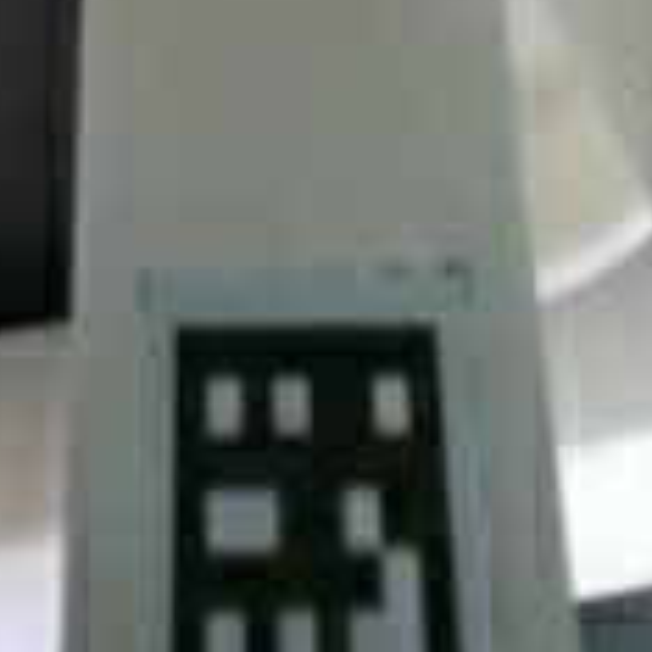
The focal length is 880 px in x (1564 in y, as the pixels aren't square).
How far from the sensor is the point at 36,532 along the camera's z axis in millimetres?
133

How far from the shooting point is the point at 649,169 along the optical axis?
0.317ft

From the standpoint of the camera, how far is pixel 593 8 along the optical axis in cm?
10.4

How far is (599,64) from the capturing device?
0.337ft

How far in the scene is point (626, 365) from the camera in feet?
0.484

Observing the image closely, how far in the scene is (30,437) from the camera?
0.466 ft

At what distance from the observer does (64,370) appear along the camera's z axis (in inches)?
5.84

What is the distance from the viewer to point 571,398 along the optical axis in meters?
0.144

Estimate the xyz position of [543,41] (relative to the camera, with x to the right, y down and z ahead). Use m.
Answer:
(0.033, -0.024, 0.138)

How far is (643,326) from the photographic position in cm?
15.1
